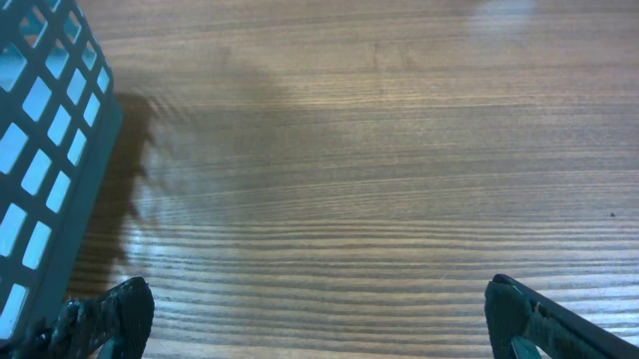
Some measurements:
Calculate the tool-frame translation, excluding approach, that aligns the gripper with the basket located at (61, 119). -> 0.169 metres left, 0.016 metres up.
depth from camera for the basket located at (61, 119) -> About 0.209 metres.
